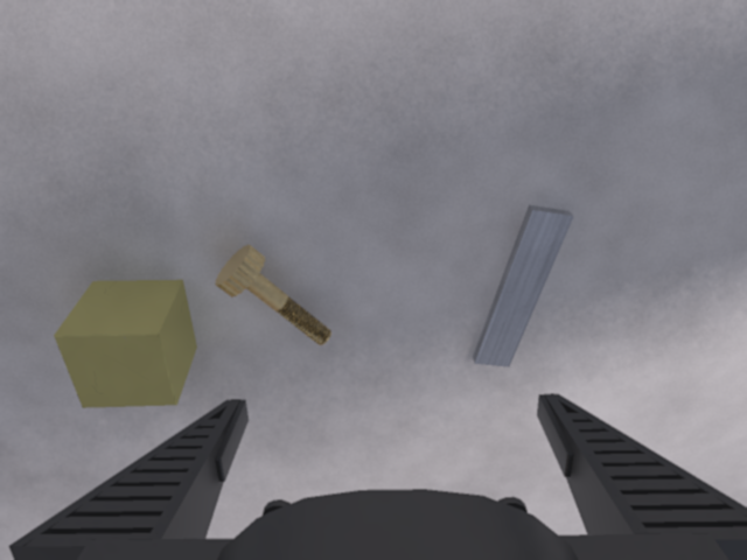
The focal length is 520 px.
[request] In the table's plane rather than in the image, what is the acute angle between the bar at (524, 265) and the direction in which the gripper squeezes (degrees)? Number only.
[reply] 77
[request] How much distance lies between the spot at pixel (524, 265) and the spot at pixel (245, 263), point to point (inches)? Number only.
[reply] 4.2
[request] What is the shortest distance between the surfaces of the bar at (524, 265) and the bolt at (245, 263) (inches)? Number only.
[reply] 2.6
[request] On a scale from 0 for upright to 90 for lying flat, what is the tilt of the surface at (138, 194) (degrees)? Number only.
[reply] 90
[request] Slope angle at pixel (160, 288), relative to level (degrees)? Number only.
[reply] 90
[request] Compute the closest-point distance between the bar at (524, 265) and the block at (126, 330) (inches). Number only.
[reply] 4.7
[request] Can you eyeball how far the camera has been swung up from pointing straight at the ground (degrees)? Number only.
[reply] 33
